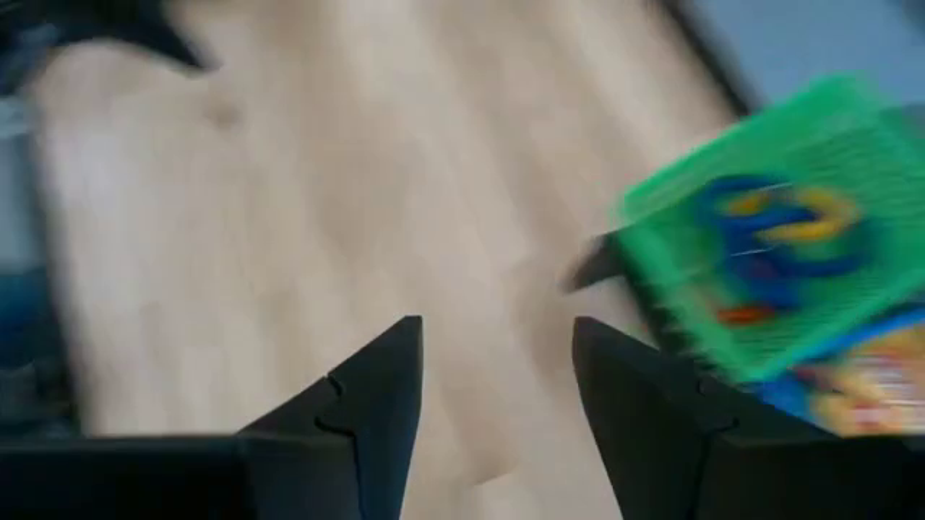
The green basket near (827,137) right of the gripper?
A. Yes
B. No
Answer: A
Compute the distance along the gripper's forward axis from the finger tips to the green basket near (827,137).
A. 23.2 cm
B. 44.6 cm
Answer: A
